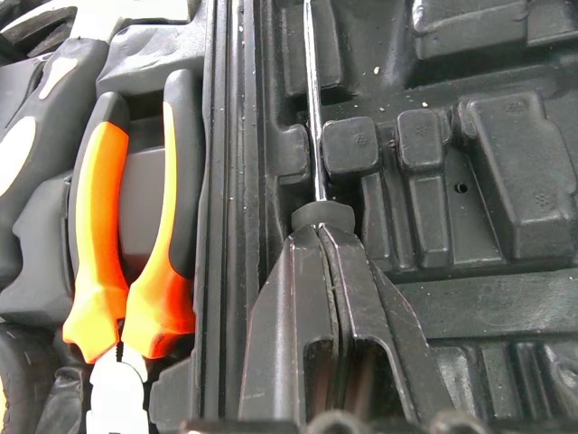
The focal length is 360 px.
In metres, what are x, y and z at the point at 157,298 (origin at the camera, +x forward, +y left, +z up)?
(0.101, 0.037, -0.023)

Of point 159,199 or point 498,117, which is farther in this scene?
point 159,199

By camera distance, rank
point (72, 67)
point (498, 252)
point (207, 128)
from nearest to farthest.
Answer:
point (498, 252), point (207, 128), point (72, 67)

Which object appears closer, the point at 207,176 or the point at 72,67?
the point at 207,176

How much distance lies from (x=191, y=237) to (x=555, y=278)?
0.100 metres

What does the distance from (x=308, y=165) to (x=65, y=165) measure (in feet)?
0.312

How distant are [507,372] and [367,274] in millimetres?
49

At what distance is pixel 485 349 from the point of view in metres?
0.089

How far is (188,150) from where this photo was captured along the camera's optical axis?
0.381ft

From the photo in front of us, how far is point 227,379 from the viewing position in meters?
0.089

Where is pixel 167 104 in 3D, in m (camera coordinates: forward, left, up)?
(0.125, 0.042, 0.041)

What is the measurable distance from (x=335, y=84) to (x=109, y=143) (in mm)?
84

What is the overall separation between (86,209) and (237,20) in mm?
85

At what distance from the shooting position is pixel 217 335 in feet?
0.303

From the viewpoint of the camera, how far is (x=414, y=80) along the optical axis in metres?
0.120

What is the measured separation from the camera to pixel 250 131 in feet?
0.365

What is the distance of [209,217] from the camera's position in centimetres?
10.4

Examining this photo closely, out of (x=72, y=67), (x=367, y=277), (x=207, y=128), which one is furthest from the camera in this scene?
(x=72, y=67)

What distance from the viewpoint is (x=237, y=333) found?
0.300ft

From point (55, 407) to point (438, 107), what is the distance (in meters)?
0.151

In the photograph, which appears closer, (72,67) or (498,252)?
(498,252)

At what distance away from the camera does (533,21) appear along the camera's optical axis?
10.8cm

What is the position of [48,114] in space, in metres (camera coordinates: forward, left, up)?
(0.138, 0.093, 0.041)
